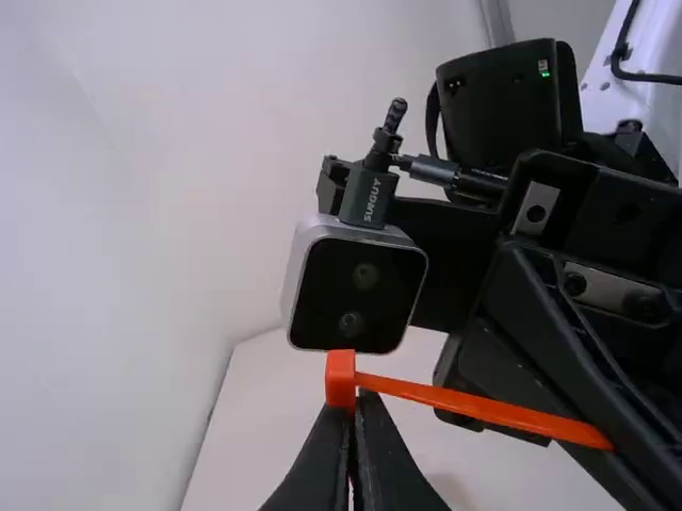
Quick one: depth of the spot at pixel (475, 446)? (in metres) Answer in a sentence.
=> The spot at pixel (475, 446) is at a depth of 0.511 metres.
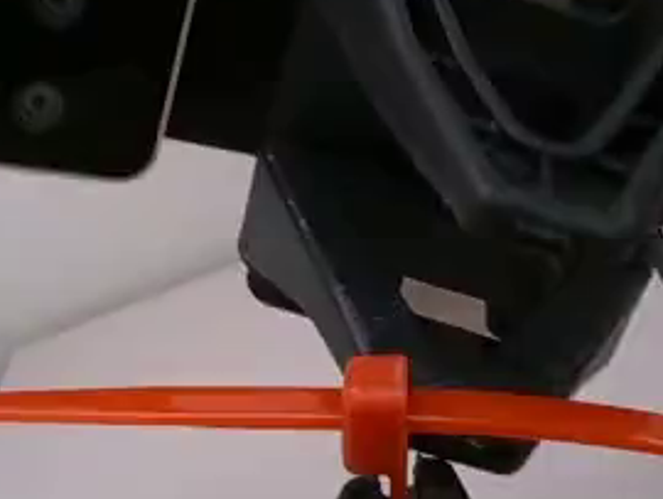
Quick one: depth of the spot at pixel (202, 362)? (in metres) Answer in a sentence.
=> The spot at pixel (202, 362) is at a depth of 0.853 metres.
